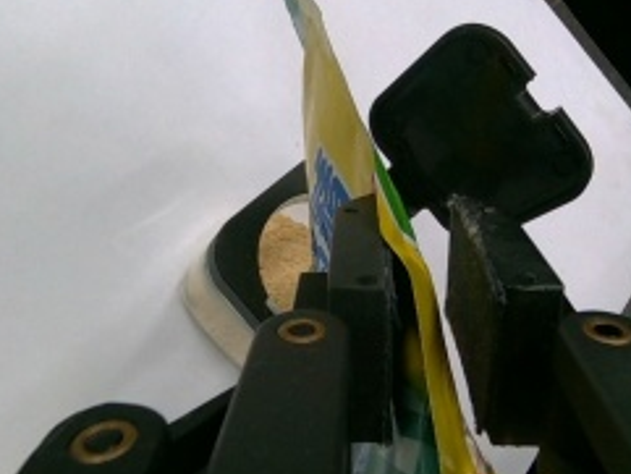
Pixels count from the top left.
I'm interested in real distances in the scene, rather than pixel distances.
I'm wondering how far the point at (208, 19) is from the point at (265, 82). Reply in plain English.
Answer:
In the real scene, the point at (265, 82) and the point at (208, 19) are separated by 5 cm, point to point.
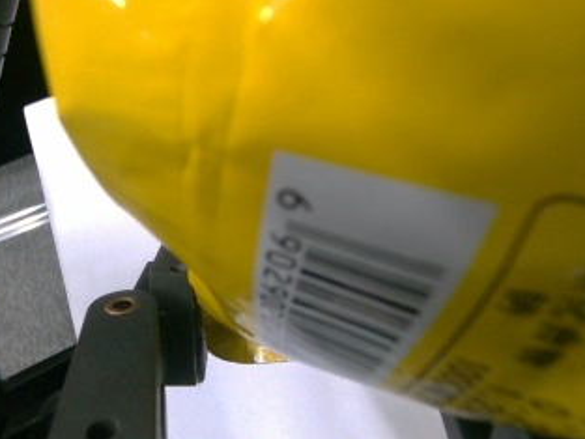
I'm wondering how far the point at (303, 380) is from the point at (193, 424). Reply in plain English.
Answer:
In the real scene, the point at (193, 424) and the point at (303, 380) are separated by 5 cm, point to point.
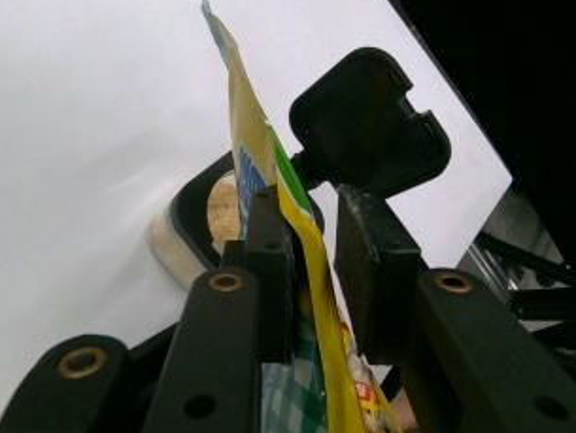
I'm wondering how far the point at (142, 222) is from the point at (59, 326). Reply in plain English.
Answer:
In the real scene, the point at (59, 326) and the point at (142, 222) are separated by 8 cm, point to point.
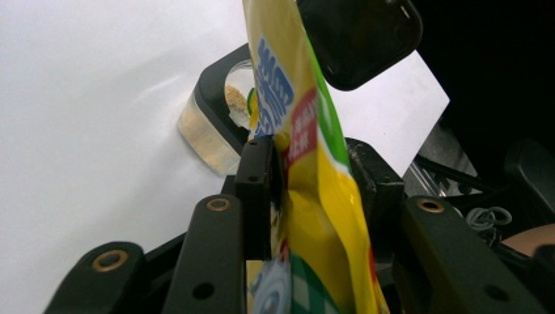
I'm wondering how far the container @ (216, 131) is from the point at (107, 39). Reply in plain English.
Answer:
In the real scene, the point at (107, 39) and the container @ (216, 131) are separated by 13 cm, point to point.
